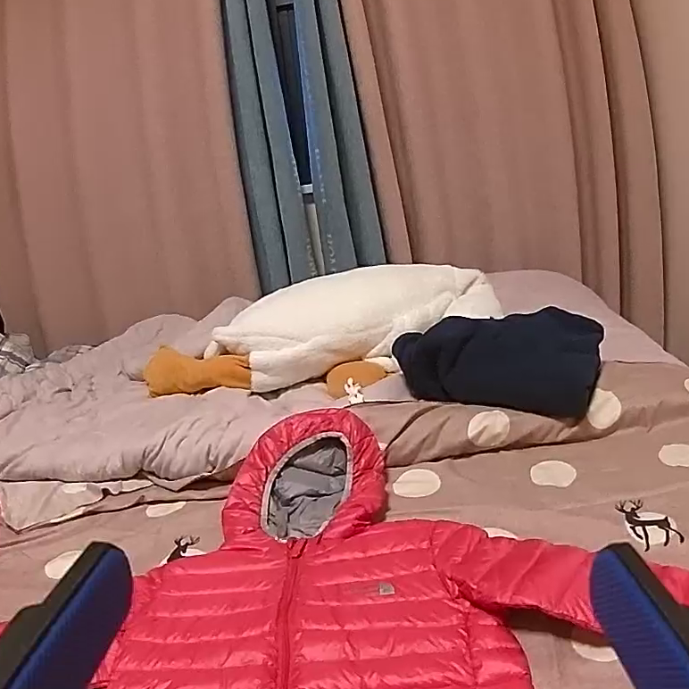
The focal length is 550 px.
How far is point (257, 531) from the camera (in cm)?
68.1
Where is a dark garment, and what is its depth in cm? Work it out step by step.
Pixel: (535, 361)
Endpoints: (396, 340), (599, 368)
Apparent size = sqrt((599 - 396)^2 + (368 - 340)^2) = 205 px
True size ≈ 32.3 cm
Depth = focal length * true size / apparent size = 550 * 32.3 / 205 = 86.7 cm
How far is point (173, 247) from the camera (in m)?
1.553
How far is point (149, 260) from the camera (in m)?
1.571
